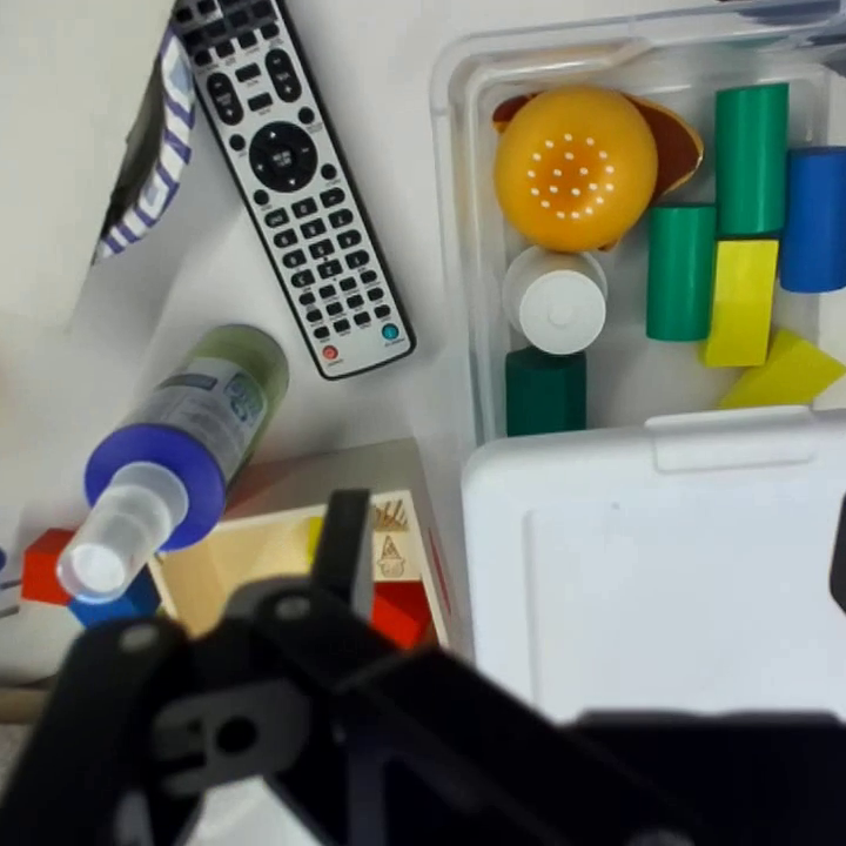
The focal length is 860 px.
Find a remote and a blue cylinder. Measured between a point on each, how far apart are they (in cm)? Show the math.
Remote: at (252, 78), depth ≈ 36.3 cm
Blue cylinder: at (821, 166), depth ≈ 36.5 cm
Offset in the image plane ≈ 24.3 cm
Depth offset = 36.5 - 36.3 = 0.2 cm
Total distance = √(offset in the image plane² + depth offset²) = √(24.3² + 0.2²) = 24.3 cm
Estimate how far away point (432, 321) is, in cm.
42.0
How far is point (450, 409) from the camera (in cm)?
43.8
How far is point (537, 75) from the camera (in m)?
0.368
